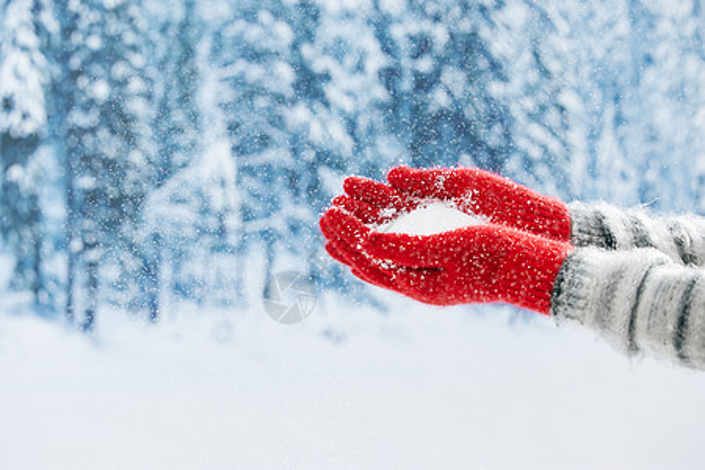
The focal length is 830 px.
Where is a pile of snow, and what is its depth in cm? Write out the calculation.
Pixel: (431, 220)
Edge pixels: (373, 227), (484, 218)
Apparent span = √((484 - 373)² + (227 - 218)²) = 111 px
Actual span ≈ 10.0 cm
Distance = focal length · actual span / apparent span = 830 · 10.0 / 111 = 74.8 cm
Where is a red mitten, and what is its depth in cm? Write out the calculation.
Pixel: (450, 263)
Edge pixels: (328, 245), (556, 273)
Apparent span = √((556 - 328)² + (273 - 245)²) = 230 px
Actual span ≈ 18.3 cm
Distance = focal length · actual span / apparent span = 830 · 18.3 / 230 = 66.0 cm
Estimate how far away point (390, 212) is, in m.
0.79
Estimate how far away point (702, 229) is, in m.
0.72
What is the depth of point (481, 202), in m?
0.76
